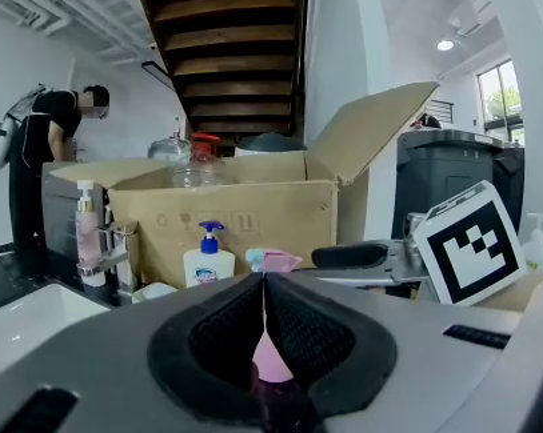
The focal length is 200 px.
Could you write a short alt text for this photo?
A gripper's view of a counter with pump bottles, a cardboard box and a black-and-white marker cube, with a wooden staircase behind.
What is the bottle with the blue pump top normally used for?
dispensing liquid such as soap
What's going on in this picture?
A dark gripper points toward a pink object on a grey surface, with pump bottles and an open cardboard box ahead and a person in dark clothes standing at the left.
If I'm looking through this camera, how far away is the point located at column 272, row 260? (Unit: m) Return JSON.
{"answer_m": 0.239}
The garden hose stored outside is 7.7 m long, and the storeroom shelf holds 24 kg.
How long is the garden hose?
The garden hose is 7.7 m long.
